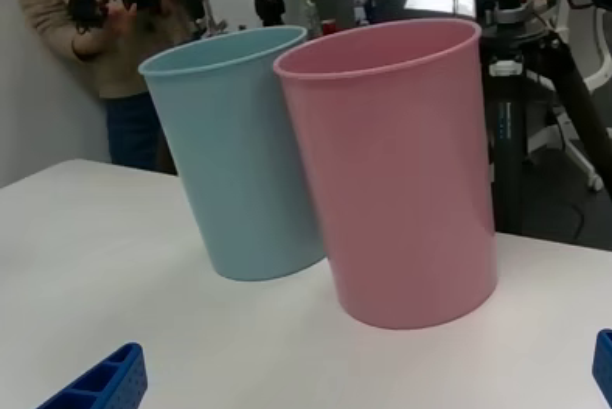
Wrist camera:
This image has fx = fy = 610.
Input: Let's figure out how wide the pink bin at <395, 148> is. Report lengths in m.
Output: Approximately 0.137 metres.
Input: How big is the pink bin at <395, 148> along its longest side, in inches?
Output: close to 10.3 inches
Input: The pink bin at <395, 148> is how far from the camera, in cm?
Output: 42.8 centimetres from the camera.
